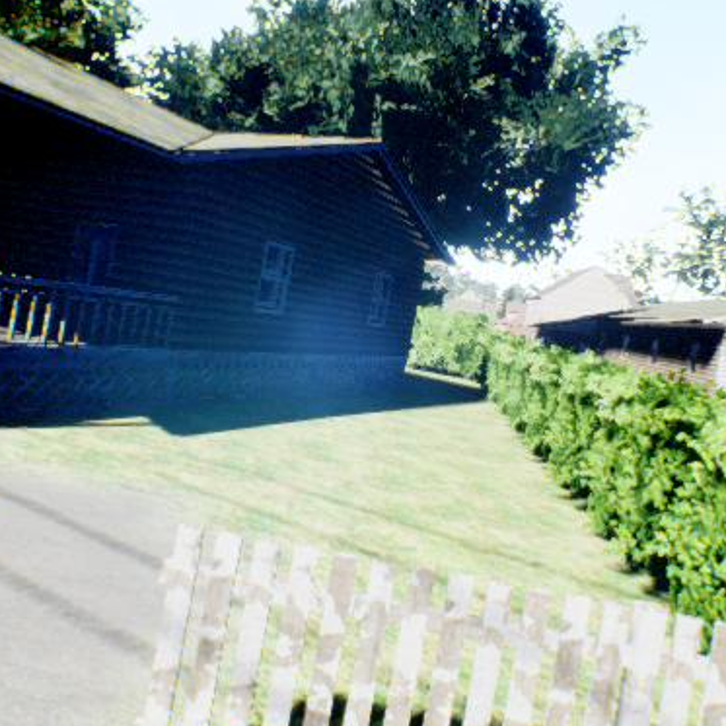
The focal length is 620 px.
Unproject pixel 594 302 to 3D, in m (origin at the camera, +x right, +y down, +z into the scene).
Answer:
(25.97, -6.96, 67.03)

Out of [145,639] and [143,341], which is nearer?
[145,639]

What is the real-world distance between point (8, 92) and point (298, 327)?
8.21m

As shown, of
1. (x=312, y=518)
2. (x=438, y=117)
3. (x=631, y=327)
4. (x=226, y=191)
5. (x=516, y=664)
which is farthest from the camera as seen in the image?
(x=631, y=327)

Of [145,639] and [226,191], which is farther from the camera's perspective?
[226,191]

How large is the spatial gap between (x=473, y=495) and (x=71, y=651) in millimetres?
6233

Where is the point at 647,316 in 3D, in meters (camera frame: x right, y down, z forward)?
(15.92, -2.72, 33.36)

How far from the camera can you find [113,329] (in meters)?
12.8

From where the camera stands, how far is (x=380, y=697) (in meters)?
4.36

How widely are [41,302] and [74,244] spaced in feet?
5.04

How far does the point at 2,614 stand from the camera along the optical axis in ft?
15.5

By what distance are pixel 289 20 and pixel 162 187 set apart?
33.6m

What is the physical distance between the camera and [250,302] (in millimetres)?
13579

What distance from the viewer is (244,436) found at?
10.9 meters

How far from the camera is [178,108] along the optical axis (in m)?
38.5

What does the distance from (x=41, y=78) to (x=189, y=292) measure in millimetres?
4212

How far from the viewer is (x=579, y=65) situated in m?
43.0

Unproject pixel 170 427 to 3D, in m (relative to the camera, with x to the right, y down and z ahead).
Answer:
(-3.11, 0.98, 10.72)

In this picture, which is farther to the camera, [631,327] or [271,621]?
[631,327]

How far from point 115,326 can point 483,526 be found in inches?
331

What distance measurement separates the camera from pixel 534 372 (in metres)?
14.1

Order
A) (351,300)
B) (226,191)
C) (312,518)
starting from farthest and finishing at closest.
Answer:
(351,300), (226,191), (312,518)

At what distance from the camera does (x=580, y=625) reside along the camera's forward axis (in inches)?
123
